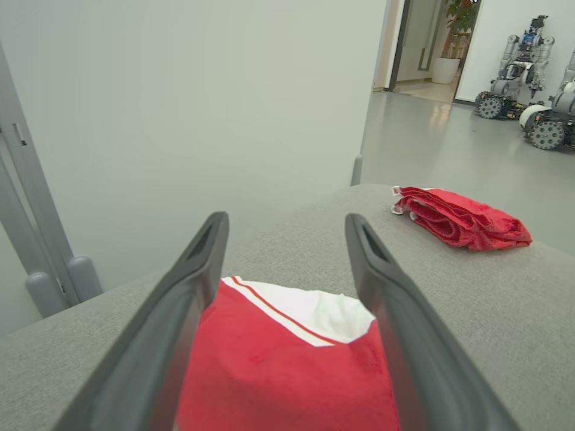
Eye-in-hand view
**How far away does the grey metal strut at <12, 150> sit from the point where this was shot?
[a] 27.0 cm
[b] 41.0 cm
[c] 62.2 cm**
[b] 41.0 cm

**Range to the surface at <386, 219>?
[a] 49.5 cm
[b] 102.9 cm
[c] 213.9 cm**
[a] 49.5 cm

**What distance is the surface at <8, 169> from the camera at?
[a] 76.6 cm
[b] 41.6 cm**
[b] 41.6 cm

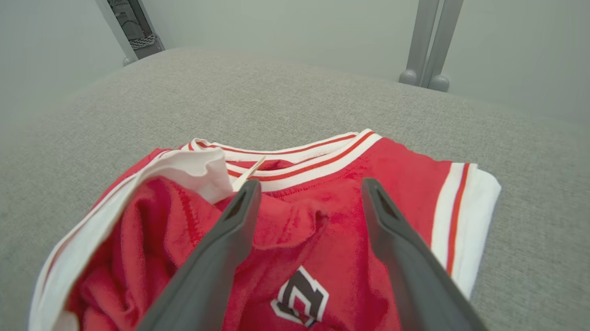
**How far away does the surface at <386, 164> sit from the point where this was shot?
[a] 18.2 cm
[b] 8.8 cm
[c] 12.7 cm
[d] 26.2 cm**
[a] 18.2 cm

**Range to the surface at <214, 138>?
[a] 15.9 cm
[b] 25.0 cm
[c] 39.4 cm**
[b] 25.0 cm

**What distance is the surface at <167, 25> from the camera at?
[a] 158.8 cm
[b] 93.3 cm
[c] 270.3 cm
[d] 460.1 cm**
[b] 93.3 cm

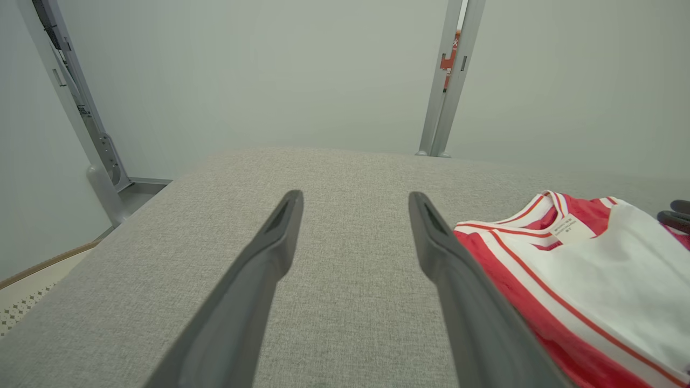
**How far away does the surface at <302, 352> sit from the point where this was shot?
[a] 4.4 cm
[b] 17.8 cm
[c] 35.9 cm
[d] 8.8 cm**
[b] 17.8 cm

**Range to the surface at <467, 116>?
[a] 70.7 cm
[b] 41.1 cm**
[a] 70.7 cm

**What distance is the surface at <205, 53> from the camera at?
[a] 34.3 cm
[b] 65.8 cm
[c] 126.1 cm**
[b] 65.8 cm

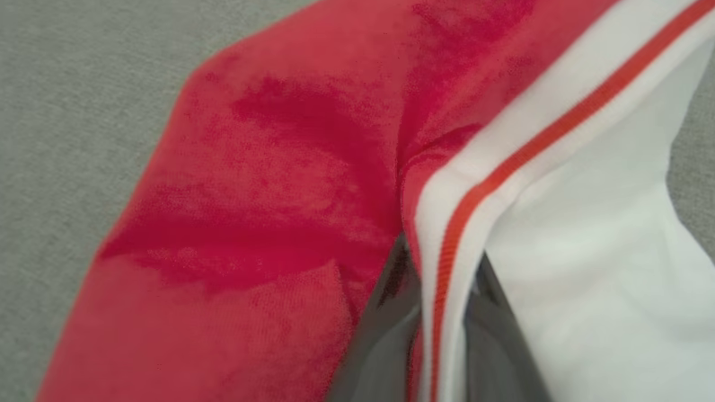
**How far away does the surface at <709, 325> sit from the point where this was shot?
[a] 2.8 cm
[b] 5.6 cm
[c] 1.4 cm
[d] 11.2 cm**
[d] 11.2 cm

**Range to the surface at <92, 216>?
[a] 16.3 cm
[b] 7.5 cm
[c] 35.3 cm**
[a] 16.3 cm

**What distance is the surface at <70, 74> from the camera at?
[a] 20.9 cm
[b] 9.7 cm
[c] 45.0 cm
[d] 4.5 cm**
[a] 20.9 cm

